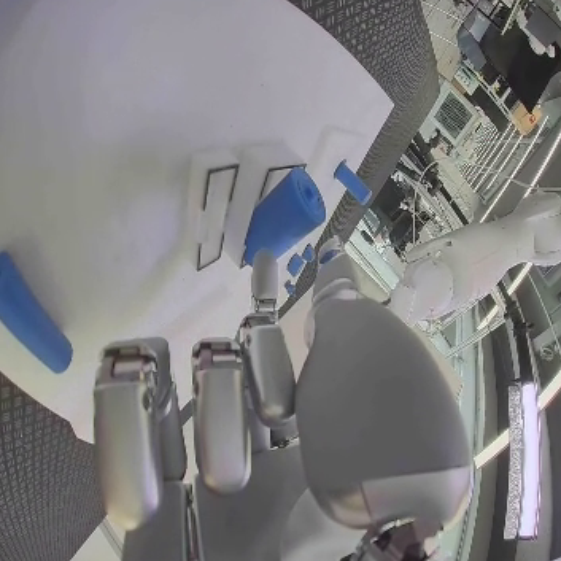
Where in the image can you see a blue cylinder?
(283, 216)

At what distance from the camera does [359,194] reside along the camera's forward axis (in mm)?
208

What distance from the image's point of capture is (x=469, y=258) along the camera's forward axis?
0.269 metres

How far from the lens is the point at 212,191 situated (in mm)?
97

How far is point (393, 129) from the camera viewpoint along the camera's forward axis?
311mm

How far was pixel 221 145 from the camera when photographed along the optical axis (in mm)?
99

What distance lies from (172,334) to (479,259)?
0.439 meters

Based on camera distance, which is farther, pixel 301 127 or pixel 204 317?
pixel 204 317

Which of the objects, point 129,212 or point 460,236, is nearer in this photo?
point 129,212

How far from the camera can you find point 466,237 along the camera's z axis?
0.926 ft

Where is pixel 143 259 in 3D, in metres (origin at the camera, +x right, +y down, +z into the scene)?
(-0.072, -0.010, 0.101)

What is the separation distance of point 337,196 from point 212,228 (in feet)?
0.749

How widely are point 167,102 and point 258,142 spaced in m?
0.060

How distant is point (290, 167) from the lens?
123mm

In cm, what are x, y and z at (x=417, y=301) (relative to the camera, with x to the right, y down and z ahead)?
(21.6, 2.1, 29.4)

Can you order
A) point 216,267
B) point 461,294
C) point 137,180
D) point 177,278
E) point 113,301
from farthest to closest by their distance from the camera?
point 461,294, point 216,267, point 177,278, point 113,301, point 137,180

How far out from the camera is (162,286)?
0.411 feet

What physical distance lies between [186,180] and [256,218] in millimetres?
48
